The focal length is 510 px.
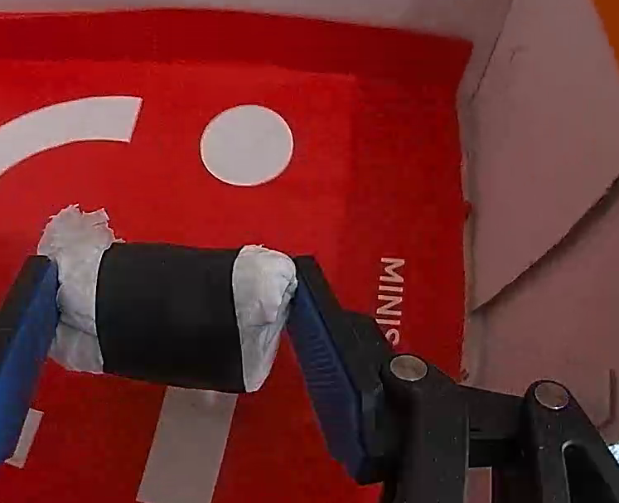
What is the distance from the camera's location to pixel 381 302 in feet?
0.51

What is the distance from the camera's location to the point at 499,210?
5.94 inches

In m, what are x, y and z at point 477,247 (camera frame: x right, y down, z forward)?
(0.055, 0.001, 0.162)

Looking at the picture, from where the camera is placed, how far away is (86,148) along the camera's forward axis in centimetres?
17.0

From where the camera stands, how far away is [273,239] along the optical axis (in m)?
0.16

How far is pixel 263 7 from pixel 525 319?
0.421 ft

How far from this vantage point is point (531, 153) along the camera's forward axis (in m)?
0.13

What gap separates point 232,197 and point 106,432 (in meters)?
0.09

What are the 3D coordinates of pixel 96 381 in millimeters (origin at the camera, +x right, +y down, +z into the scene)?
(-61, 41, 141)

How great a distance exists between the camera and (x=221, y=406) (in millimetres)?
141

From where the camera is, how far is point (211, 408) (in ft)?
0.46

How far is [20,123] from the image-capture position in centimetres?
17.1

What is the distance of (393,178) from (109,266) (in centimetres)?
10.0

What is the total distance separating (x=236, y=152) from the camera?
173mm

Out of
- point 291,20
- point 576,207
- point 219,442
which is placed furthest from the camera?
point 291,20

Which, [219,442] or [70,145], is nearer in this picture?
[219,442]

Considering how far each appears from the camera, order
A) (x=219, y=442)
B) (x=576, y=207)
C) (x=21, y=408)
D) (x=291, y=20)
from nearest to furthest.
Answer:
(x=21, y=408), (x=576, y=207), (x=219, y=442), (x=291, y=20)

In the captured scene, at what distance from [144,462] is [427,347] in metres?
0.09

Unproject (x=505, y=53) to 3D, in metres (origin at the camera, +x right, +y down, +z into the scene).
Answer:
(0.067, -0.059, 0.150)

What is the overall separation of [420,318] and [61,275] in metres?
0.10

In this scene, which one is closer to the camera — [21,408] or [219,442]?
[21,408]

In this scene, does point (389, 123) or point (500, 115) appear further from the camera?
point (389, 123)

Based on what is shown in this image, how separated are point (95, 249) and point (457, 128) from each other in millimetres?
131
